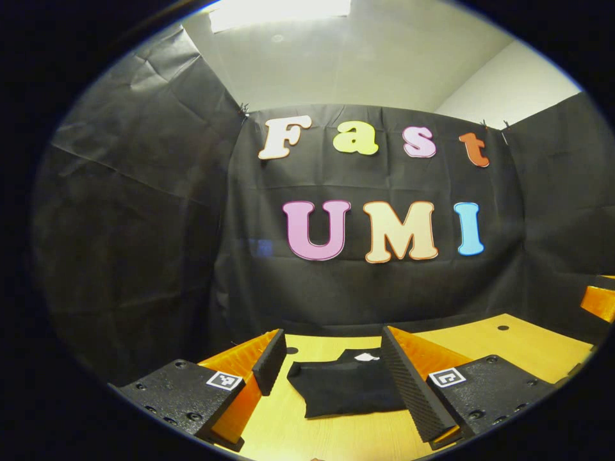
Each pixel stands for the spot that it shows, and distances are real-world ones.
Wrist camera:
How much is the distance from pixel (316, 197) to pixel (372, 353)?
It's about 75.5 cm.

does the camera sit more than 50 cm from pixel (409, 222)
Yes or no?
yes

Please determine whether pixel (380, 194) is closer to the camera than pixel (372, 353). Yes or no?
no

